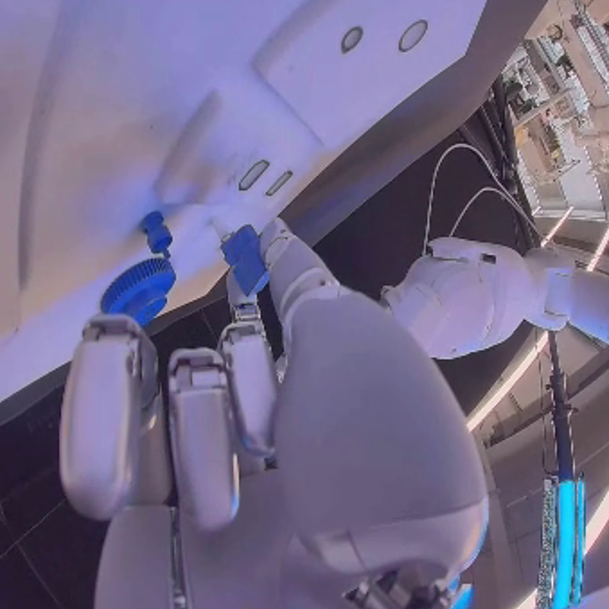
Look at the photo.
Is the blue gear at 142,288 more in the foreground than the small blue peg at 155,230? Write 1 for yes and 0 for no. 0
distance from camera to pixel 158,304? 17.0 cm
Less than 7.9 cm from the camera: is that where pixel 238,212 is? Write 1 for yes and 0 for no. 0
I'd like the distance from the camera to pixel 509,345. 102.3 cm
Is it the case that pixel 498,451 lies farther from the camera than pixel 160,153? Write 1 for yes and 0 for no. 1
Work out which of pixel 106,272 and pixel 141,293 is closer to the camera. pixel 106,272
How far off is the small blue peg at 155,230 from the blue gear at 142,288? 5.1 cm
